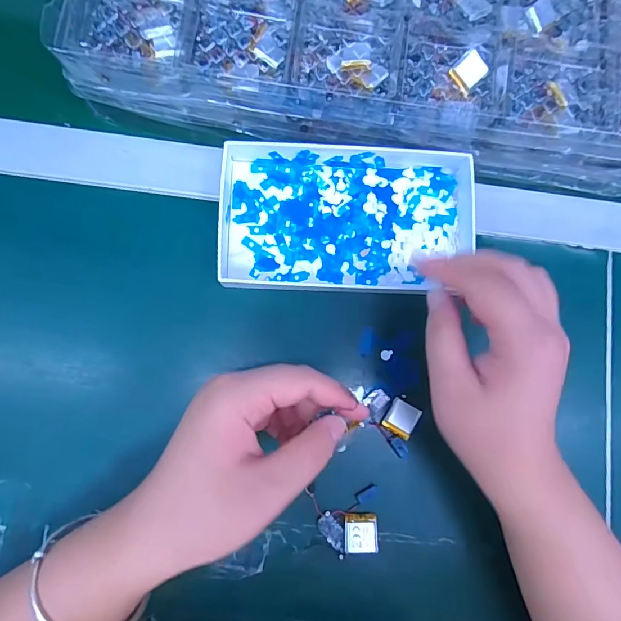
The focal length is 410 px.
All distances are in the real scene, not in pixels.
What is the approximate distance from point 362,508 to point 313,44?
0.32 m

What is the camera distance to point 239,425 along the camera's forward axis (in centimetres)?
19.0

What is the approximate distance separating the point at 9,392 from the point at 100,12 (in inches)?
10.15

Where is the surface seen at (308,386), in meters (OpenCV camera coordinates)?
(-0.001, 0.038, 0.208)

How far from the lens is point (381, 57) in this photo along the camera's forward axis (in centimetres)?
28.0

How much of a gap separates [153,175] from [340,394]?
17.95 inches

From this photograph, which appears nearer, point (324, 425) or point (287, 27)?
point (324, 425)

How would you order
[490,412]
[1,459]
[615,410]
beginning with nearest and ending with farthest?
[490,412], [1,459], [615,410]

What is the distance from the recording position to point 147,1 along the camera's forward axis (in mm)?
272

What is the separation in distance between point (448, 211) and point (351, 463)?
196 millimetres

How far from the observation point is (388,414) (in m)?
0.29

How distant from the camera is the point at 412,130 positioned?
0.30 meters

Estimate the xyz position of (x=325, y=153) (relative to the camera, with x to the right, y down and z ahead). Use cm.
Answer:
(1.1, -11.3, 29.6)

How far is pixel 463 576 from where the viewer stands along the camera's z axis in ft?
0.92

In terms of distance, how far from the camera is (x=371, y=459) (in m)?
0.29

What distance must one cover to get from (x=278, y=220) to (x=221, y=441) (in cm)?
17.2

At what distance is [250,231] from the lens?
30.0cm

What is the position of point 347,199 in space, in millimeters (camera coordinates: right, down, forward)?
(28, -82, 303)

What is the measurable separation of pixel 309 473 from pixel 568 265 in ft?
0.86

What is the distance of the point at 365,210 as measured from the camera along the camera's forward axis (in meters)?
0.30

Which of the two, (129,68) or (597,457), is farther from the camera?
(597,457)

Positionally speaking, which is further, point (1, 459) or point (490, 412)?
point (1, 459)

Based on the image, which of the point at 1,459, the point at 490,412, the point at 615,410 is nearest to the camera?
the point at 490,412
